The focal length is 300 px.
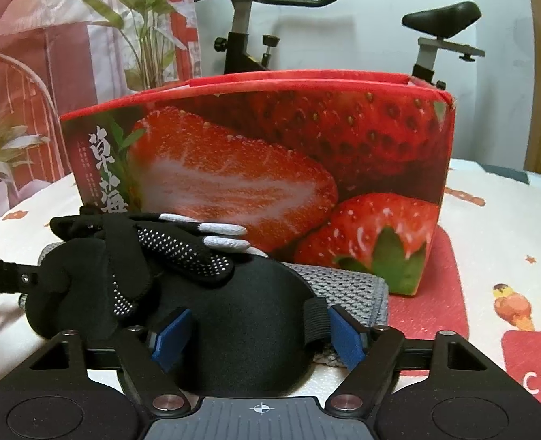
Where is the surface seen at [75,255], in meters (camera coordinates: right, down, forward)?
(-0.138, 0.023, 0.181)

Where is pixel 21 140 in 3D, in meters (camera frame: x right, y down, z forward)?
(-0.434, -0.151, 0.383)

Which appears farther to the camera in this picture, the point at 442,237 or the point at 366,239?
the point at 442,237

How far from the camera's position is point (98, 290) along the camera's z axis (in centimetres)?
16.2

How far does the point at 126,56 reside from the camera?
1.864 feet

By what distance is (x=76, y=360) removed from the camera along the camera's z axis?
6.5cm

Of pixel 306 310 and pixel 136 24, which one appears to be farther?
pixel 136 24

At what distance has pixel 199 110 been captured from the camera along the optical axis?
16.4cm

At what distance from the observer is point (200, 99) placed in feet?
0.527

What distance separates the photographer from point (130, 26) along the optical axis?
54.8cm

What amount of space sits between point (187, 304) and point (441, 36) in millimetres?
877

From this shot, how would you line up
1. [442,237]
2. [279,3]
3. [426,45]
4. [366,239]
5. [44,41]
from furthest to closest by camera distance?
[279,3] → [426,45] → [44,41] → [442,237] → [366,239]

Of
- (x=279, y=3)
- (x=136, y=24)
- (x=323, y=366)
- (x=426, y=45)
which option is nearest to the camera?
(x=323, y=366)

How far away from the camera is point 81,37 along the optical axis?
44.1 centimetres

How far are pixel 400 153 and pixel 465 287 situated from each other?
11.6cm

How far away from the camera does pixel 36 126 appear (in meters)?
0.408

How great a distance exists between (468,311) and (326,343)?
0.337 ft

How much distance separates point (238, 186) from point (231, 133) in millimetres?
33

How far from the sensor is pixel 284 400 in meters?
0.060

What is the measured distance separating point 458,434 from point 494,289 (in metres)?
0.178

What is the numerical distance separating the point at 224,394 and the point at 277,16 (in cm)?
124.6

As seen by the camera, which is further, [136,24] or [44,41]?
[136,24]

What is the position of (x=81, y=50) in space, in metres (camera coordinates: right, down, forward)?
(-0.375, -0.354, 0.451)
